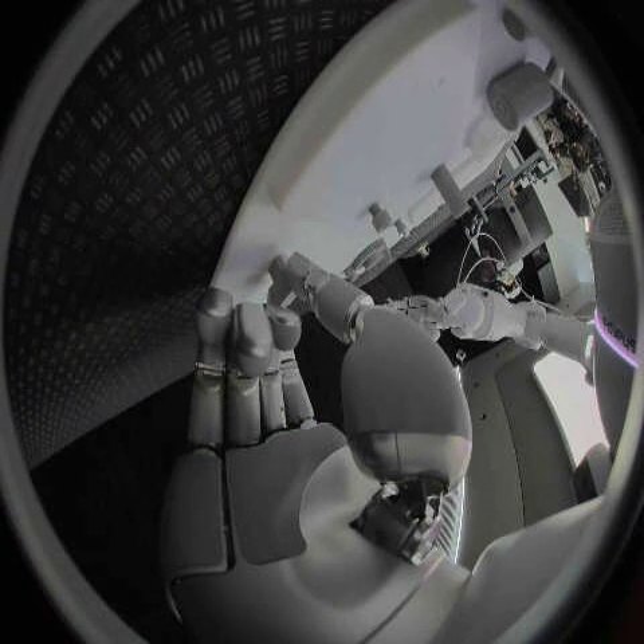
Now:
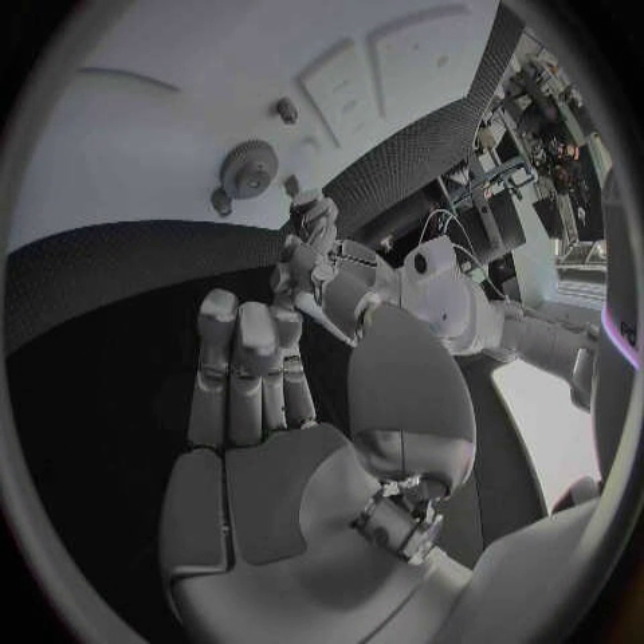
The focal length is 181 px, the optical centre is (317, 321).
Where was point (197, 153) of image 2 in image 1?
[352, 252]
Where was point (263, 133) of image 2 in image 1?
[382, 234]
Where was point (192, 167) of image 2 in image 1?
[345, 259]
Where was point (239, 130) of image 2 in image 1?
[374, 237]
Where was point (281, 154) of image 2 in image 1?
[384, 239]
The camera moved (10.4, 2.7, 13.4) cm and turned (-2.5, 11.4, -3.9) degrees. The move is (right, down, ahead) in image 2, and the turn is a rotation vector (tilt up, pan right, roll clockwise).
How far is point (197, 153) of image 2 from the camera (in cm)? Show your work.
Match in image 1: (352, 252)
Lens distortion: too large to triangulate
Estimated depth ≈ 10.5 cm
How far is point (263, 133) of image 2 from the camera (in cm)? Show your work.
Match in image 1: (382, 234)
Lens distortion: too large to triangulate
Estimated depth ≈ 12.8 cm
